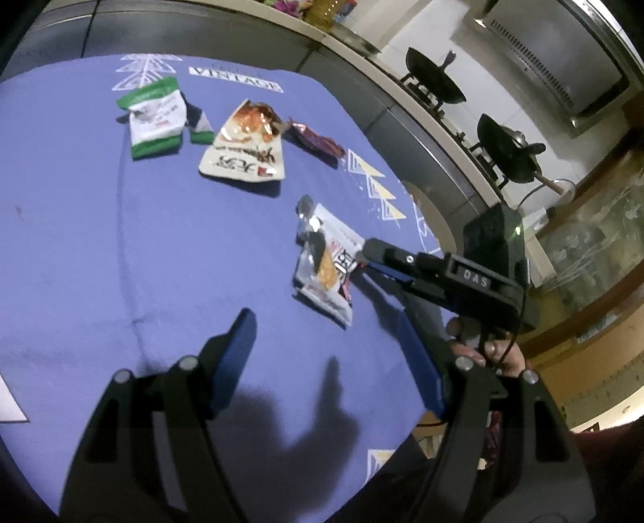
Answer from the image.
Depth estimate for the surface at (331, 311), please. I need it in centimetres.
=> The depth is 18.8 centimetres.
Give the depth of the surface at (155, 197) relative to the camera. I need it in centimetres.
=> Around 14.5 centimetres.
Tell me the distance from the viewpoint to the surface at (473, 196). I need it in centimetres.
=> The surface at (473, 196) sits about 63.1 centimetres away.
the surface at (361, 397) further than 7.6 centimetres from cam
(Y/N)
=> Y.
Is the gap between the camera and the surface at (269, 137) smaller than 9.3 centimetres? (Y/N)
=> N.
